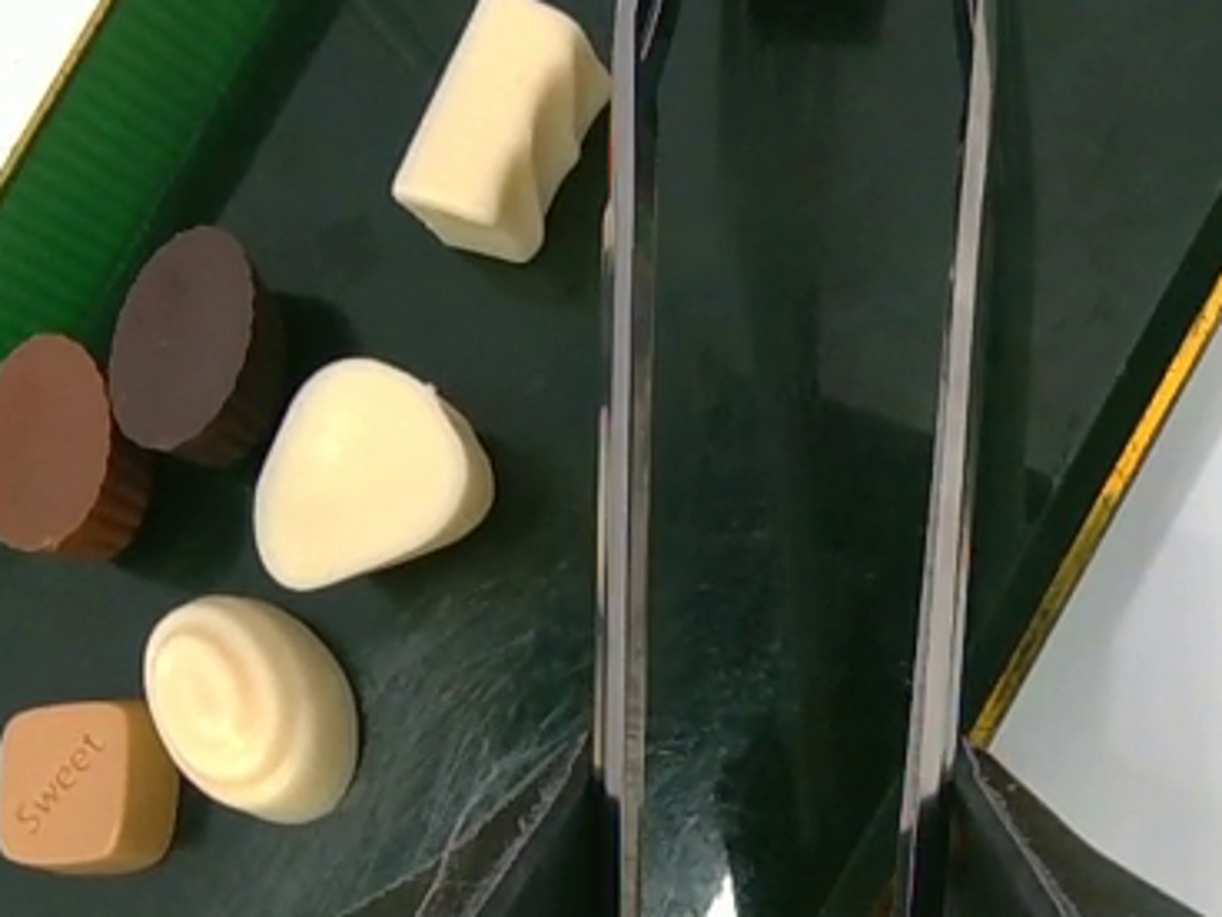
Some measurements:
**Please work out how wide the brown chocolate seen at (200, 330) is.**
Approximately 0.026 meters.

